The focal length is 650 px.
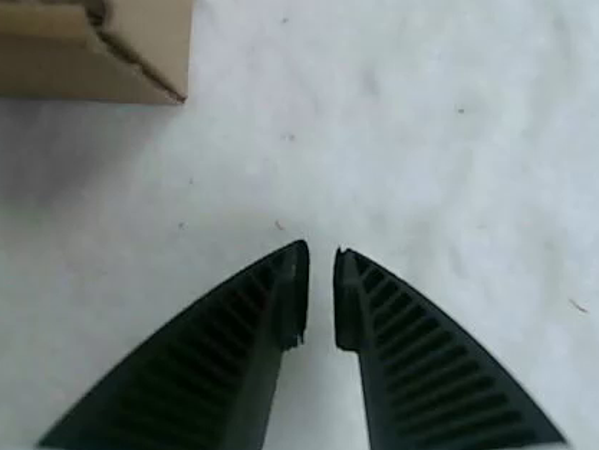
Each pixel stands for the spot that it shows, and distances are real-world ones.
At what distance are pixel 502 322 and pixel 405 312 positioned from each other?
0.080 meters

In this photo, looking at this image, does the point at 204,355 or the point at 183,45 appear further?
the point at 183,45

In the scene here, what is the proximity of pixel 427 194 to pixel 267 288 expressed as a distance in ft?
0.255

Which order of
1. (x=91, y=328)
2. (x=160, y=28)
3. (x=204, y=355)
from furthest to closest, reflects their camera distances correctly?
(x=91, y=328)
(x=160, y=28)
(x=204, y=355)

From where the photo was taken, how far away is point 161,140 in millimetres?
189

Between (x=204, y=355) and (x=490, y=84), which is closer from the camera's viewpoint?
(x=204, y=355)

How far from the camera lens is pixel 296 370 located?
0.184 metres

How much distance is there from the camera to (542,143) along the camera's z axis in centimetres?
19.0

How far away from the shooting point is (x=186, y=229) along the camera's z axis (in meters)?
0.188

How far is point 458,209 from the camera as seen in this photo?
189 millimetres

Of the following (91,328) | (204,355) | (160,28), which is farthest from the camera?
(91,328)

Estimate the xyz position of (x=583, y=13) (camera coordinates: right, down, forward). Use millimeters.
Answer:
(88, -65, 192)

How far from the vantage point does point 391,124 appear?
190mm

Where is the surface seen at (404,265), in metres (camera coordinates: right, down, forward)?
(0.031, 0.012, 0.187)

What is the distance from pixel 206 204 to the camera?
7.41 inches

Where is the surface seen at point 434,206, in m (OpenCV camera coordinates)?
(0.040, -0.005, 0.189)

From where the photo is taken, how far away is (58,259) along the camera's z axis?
18.7cm

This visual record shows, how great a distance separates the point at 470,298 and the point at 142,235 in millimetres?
96

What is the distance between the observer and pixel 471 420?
0.301 feet

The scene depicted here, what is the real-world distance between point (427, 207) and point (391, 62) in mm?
45

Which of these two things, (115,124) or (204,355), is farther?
(115,124)
